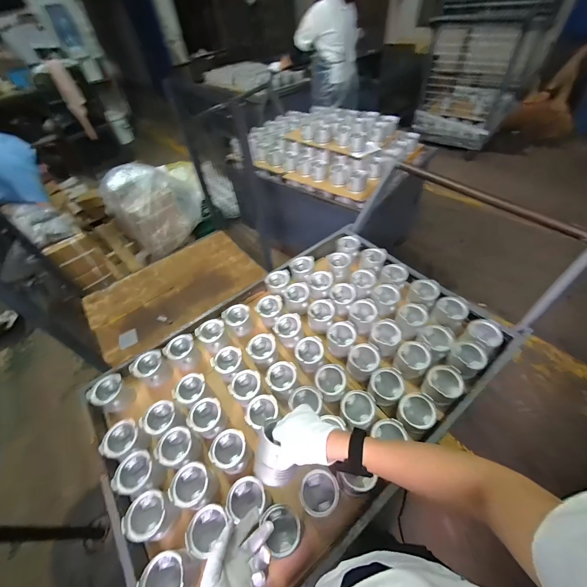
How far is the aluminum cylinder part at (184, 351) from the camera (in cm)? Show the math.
Opposite edges: (174, 337), (190, 372)
Real size ≈ 12.6 cm
Apparent size = √((190 − 174)² + (372 − 337)²) = 38 px
Focal length ≈ 280 px
Distance from the camera = focal length × real size ÷ apparent size = 280 × 12.6 ÷ 38 = 92.8 cm
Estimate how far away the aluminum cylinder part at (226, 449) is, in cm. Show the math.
Opposite edges: (229, 428), (229, 475)
Real size ≈ 11.7 cm
Apparent size = 475 − 428 = 47 px
Distance from the camera = focal length × real size ÷ apparent size = 280 × 11.7 ÷ 47 = 69.7 cm
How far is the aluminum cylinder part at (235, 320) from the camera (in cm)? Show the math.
Opposite edges: (233, 305), (242, 337)
Real size ≈ 11.7 cm
Apparent size = √((242 − 233)² + (337 − 305)²) = 33 px
Distance from the camera = focal length × real size ÷ apparent size = 280 × 11.7 ÷ 33 = 99.3 cm
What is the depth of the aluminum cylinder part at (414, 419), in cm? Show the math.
Opposite edges: (402, 397), (431, 428)
Real size ≈ 11.0 cm
Apparent size = √((431 − 402)² + (428 − 397)²) = 42 px
Distance from the camera = focal length × real size ÷ apparent size = 280 × 11.0 ÷ 42 = 73.3 cm
